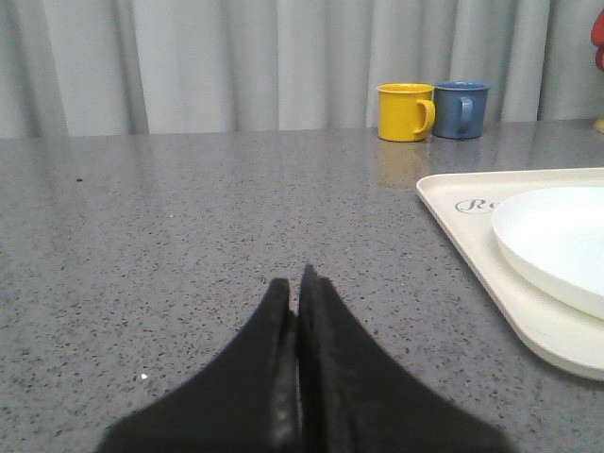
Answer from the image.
Let me know whether point (231, 227) is farther from the camera than 20 centimetres. Return a boolean.
true
Assess if point (165, 257) is at a larger distance from the camera than point (182, 393). Return a boolean.
true
In terms of distance from the camera, does point (237, 399) exceed point (10, 84)? Return a boolean.
false
